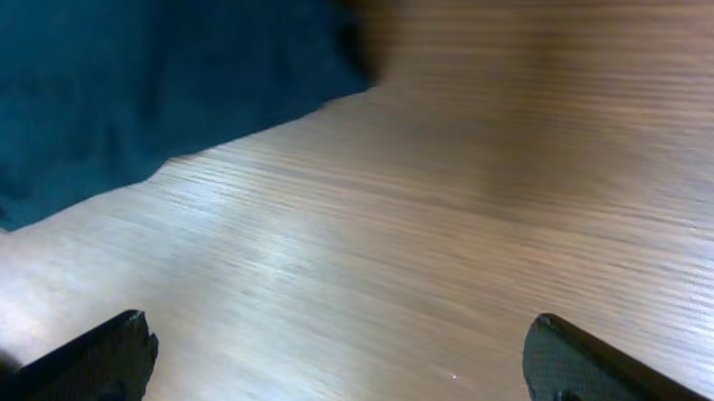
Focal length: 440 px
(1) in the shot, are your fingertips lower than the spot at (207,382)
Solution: No.
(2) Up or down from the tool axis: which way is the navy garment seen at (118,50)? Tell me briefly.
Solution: Go up.
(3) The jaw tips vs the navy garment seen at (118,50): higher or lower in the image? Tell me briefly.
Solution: The jaw tips are lower in the image.
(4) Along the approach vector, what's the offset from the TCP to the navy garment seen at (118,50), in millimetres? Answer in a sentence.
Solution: The gripper's remaining advance to be level with the navy garment seen at (118,50) is 113 millimetres.
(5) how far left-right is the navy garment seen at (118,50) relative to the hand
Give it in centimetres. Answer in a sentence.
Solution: To be in line with the navy garment seen at (118,50), the fingertips should slide 9.3 centimetres left.
